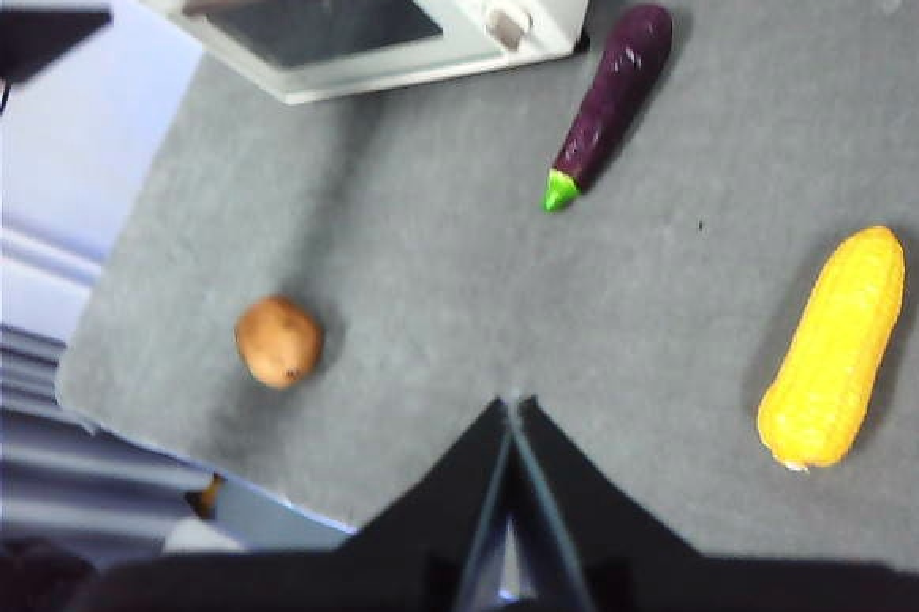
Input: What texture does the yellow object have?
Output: Bumpy, in rows like corn kernels
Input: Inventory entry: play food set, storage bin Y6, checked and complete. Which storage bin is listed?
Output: The listed storage bin is Y6.
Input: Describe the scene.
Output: A robot's gripper is above a grey surface holding a toy-like eggplant, an ear of corn and a round brown item that looks like a potato. A white appliance with a dark window and a knob, like a toaster oven, sits at the top. Blurry ridged material is visible at the lower left.
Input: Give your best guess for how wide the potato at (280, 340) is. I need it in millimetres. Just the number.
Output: 82
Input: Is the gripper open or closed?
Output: It looks closed
